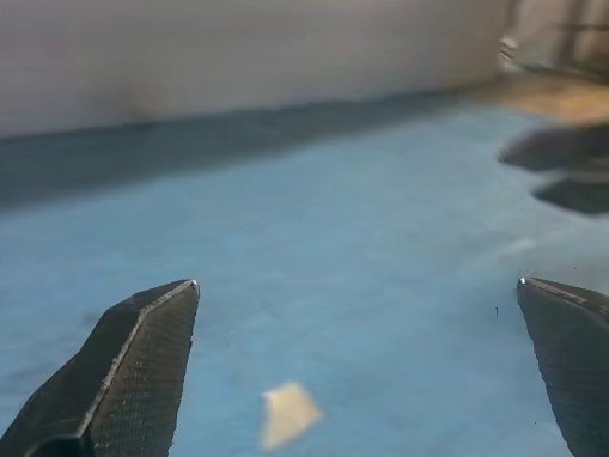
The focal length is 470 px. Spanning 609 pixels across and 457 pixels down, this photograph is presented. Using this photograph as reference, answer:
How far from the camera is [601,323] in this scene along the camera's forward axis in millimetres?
75

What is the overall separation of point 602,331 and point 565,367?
12 mm

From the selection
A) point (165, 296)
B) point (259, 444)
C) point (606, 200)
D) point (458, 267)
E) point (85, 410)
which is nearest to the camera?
point (85, 410)

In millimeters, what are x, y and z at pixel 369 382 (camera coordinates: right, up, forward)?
(29, -69, 208)

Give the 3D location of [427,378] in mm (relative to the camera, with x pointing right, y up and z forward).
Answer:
(56, -68, 211)

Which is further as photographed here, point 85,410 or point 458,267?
point 458,267

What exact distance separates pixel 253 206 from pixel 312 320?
15.7 cm

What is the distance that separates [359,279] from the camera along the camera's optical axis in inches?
11.17

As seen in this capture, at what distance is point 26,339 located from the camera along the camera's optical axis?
23.4 cm

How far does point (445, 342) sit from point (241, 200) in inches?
8.56

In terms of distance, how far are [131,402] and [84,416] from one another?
0.034ft

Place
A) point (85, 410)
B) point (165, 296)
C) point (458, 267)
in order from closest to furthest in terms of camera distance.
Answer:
point (85, 410), point (165, 296), point (458, 267)

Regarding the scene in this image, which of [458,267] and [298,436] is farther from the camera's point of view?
[458,267]

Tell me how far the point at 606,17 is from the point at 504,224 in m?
0.76

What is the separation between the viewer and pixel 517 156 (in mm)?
244

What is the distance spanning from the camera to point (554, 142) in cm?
23.7

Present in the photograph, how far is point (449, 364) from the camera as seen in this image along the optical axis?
8.62 inches

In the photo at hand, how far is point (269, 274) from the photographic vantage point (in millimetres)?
289

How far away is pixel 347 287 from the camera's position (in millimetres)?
276

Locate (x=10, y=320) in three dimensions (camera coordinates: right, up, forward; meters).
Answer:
(-0.157, -0.049, 0.248)

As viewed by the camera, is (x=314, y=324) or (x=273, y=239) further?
(x=273, y=239)

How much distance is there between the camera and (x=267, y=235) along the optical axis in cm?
33.7

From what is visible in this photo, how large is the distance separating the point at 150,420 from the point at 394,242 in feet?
0.87
